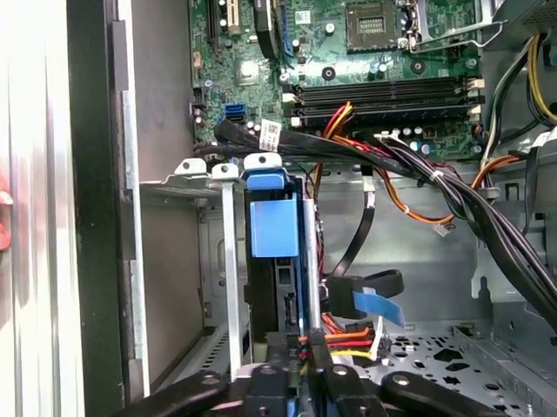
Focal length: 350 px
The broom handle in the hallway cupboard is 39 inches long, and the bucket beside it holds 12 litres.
> Tell me how far into the scene the point at (274, 228) sits, measured from the camera. Roughly is fine.
16 cm
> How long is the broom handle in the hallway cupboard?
The broom handle is 39 inches long.
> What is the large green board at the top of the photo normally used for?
It connects a computer's main components so they can work together.
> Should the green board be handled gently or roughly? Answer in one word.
Gently
> Say the depth of point (505, 337). Roughly is fine.
27 cm
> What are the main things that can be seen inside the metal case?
There is a green circuit board, bundles of black and coloured cables, a blue plastic part, metal brackets and a black gripper.
